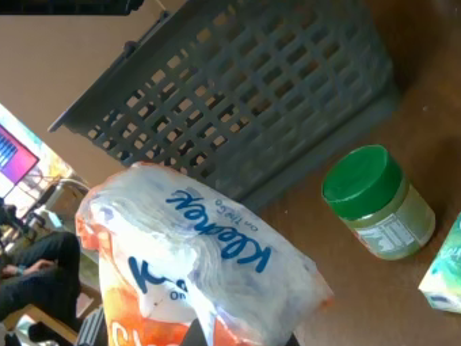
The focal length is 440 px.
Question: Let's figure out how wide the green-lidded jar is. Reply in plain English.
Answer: The span of the green-lidded jar from edge to edge is 5.9 centimetres.

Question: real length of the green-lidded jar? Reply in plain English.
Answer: The span of the green-lidded jar along its longest direction is 10.0 centimetres.

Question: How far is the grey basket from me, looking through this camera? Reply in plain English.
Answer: The camera sees the grey basket at a depth of 54.2 centimetres.

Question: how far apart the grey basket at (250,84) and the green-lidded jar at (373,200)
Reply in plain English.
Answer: In the real scene, the grey basket at (250,84) and the green-lidded jar at (373,200) are separated by 25.2 centimetres, point to point.

